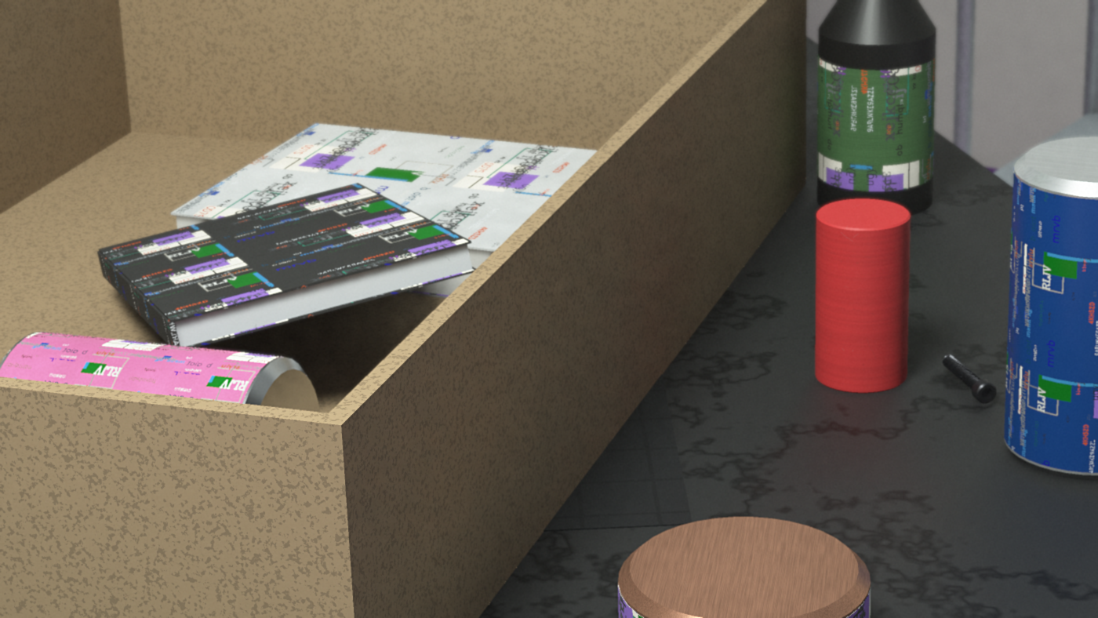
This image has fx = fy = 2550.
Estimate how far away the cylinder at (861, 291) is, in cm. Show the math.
Actual span: about 8.2 cm
Opposite edges: (860, 392), (863, 199)
Span in the image = sqrt((863 - 860)^2 + (392 - 199)^2) = 193 px
Distance from the camera = focal length * actual span / span in the image = 2550 * 8.2 / 193 = 108.3 cm
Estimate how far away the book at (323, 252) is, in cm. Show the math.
Actual span: about 13.8 cm
Opposite edges: (129, 302), (437, 223)
Span in the image = sqrt((437 - 129)^2 + (302 - 223)^2) = 318 px
Distance from the camera = focal length * actual span / span in the image = 2550 * 13.8 / 318 = 110.7 cm
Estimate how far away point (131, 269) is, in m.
1.13
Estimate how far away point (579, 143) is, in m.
1.36
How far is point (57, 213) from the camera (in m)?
1.32
